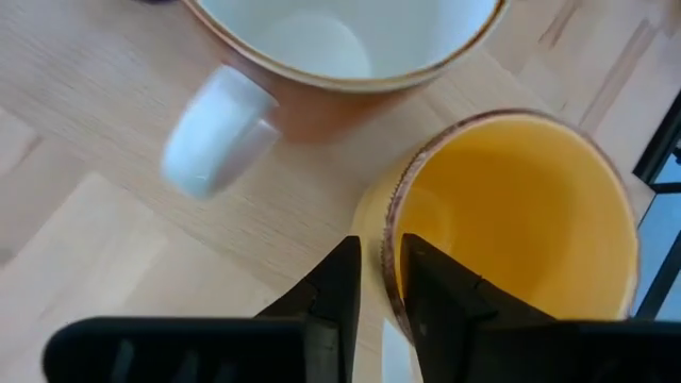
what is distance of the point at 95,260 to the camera about 12 inches
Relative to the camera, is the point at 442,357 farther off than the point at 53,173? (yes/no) no
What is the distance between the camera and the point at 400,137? about 8 inches
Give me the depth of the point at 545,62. about 15 inches
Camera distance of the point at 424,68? about 3 inches
